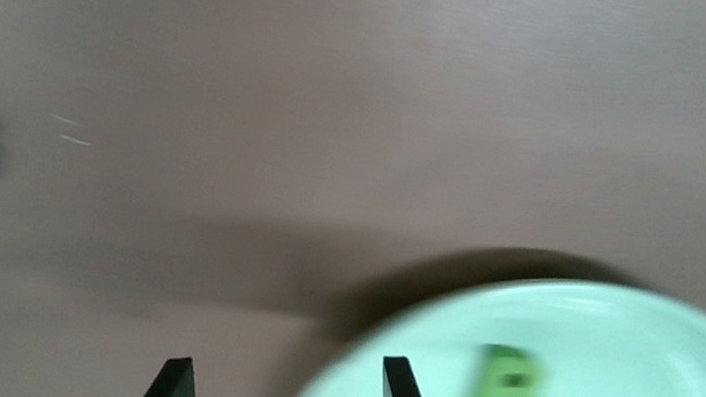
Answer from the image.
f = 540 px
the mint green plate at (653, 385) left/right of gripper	Right
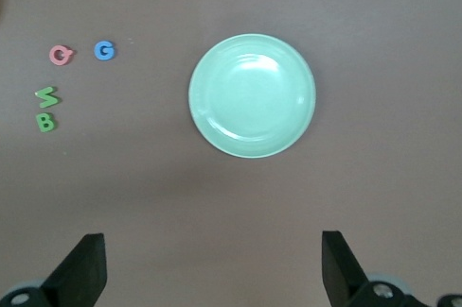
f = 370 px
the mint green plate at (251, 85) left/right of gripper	Right
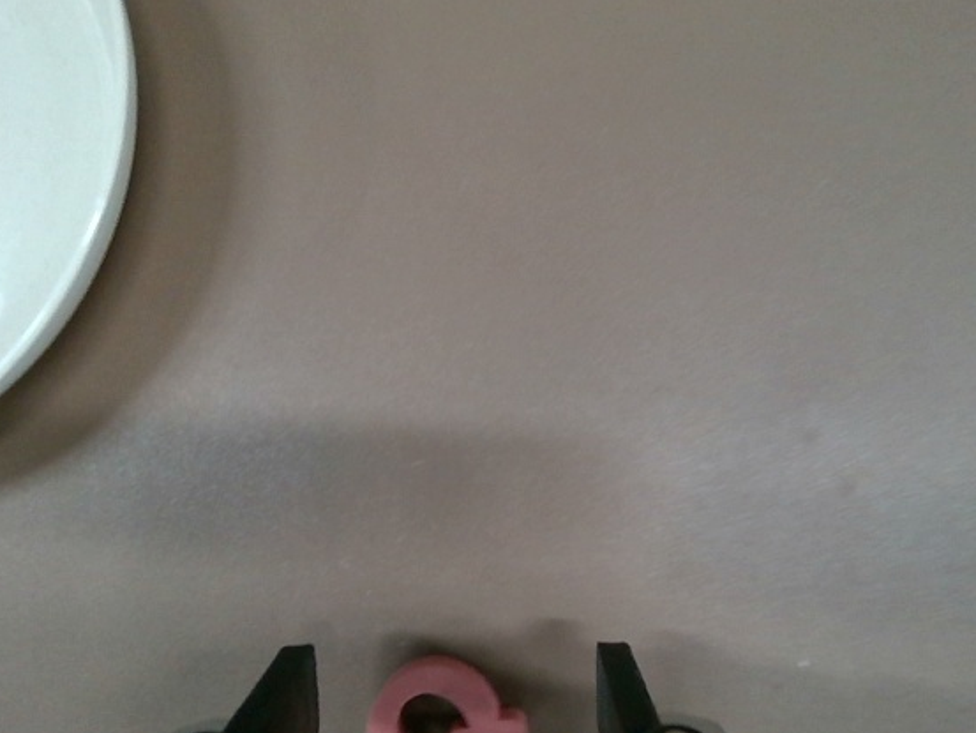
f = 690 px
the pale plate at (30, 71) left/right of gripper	Left
